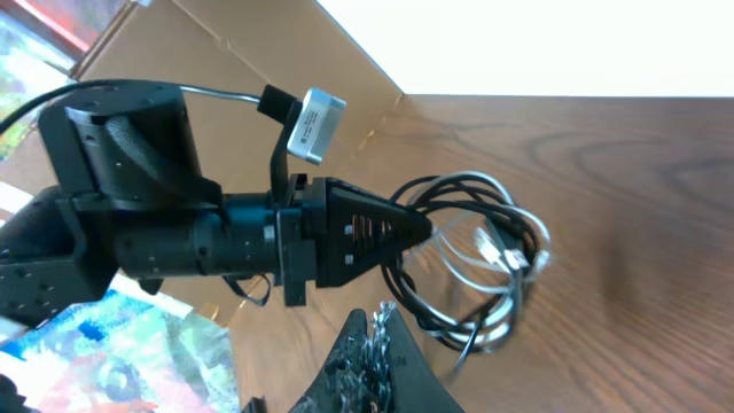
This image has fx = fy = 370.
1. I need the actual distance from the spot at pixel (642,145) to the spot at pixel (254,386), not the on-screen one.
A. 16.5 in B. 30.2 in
B.
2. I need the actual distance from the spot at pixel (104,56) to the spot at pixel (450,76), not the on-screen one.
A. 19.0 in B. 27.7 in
B.
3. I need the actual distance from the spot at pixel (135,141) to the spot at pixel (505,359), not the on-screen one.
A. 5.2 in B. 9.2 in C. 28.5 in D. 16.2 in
D.
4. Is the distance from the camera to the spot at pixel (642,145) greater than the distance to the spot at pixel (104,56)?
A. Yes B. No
B.
